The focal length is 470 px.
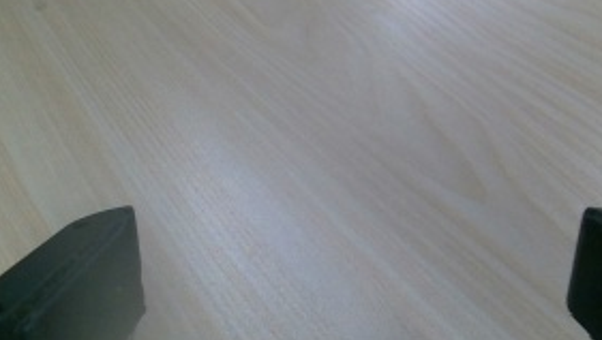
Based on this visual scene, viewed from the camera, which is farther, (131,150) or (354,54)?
(354,54)

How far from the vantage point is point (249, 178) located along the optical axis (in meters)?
0.17

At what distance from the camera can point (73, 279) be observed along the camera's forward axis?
69 millimetres

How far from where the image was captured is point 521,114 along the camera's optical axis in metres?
0.19

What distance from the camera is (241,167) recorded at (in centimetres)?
17.6

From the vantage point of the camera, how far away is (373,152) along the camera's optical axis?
0.594 ft

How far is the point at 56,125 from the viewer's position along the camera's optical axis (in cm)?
18.7

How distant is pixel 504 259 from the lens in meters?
0.15

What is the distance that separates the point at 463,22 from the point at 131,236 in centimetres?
19.7

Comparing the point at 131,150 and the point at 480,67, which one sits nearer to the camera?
the point at 131,150

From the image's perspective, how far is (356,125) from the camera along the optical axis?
18.9 cm

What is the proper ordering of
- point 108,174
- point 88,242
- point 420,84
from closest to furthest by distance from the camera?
1. point 88,242
2. point 108,174
3. point 420,84

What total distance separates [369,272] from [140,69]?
0.13 metres

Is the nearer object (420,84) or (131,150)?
(131,150)

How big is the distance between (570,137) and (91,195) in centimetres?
18.8

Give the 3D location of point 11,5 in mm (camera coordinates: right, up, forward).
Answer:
(-139, 79, 230)

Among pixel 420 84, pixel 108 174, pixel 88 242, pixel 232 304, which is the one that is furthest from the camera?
pixel 420 84

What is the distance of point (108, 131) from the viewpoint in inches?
7.30

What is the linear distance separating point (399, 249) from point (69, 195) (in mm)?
119

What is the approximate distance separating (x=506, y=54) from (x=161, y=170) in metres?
0.16

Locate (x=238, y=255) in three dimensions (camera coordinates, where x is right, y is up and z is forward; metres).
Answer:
(-0.021, -0.029, 0.155)

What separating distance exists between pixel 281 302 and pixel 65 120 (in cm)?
11.6

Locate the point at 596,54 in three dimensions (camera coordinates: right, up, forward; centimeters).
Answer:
(13.8, 5.4, 21.6)
